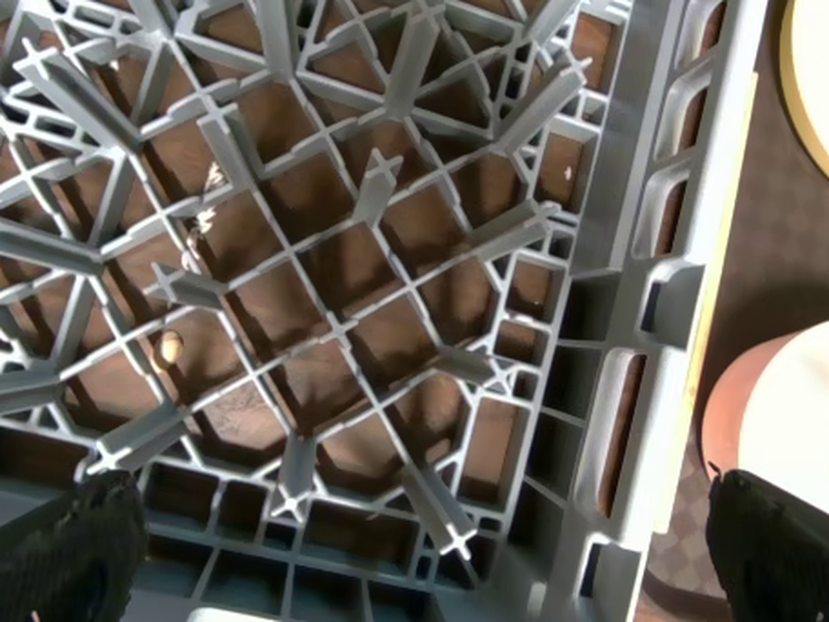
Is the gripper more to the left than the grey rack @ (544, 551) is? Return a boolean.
True
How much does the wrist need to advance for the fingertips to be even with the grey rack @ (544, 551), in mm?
Still 101 millimetres.
